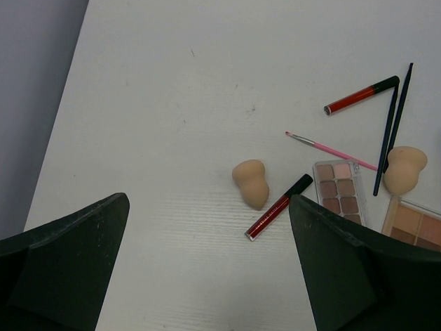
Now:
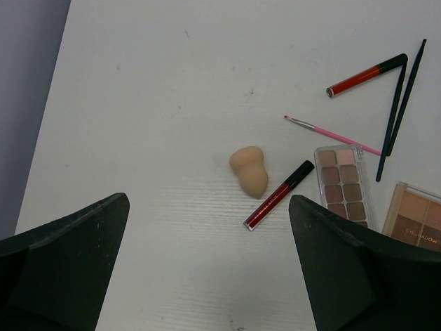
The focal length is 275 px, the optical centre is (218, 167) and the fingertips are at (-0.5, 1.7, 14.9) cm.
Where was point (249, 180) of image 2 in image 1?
[250, 192]
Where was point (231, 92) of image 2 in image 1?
[233, 108]
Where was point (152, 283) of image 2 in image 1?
[154, 291]
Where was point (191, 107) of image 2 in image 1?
[195, 121]
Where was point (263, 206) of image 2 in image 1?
[264, 217]
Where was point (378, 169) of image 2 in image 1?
[375, 184]
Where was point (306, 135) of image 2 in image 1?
[306, 150]
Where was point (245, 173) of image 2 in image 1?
[247, 185]
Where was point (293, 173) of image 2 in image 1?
[293, 185]
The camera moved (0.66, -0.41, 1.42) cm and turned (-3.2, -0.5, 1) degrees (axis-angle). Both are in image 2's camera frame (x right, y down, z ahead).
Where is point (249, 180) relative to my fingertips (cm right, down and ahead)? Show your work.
Match in image 1: (250, 192)
Lens distortion: small
Corrected for the turn = (250, 192) rotated by (3.2, 0.5, -1) degrees = (253, 176)
Shift in x = 253 - 249 = 4 px, too small to triangulate
Depth by eye ~ 29.7 cm
Right of the camera = (x - centre x) * depth / focal length = (249 - 218) * 29.7 / 275 = 3.3 cm
Down from the camera = (y - centre y) * depth / focal length = (180 - 167) * 29.7 / 275 = 1.4 cm
From the fingertips = (right, down, depth) - fingertips = (3.3, 1.4, 29.7) - (-0.5, 1.7, 14.9) = (3.8, -0.3, 14.8) cm
Would the fingertips close on that exact spot? no
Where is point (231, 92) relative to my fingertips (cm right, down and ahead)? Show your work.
Match in image 1: (233, 108)
Lens distortion: small
Corrected for the turn = (233, 108) rotated by (3.2, 0.5, -1) degrees = (234, 91)
Shift in x = 234 - 231 = 3 px, too small to triangulate
Depth by eye ~ 35.6 cm
Right of the camera = (x - centre x) * depth / focal length = (231 - 218) * 35.6 / 275 = 1.7 cm
Down from the camera = (y - centre y) * depth / focal length = (92 - 167) * 35.6 / 275 = -9.7 cm
From the fingertips = (right, down, depth) - fingertips = (1.7, -9.7, 35.6) - (-0.5, 1.7, 14.9) = (2.2, -11.4, 20.7) cm
Would the fingertips close on that exact spot? no
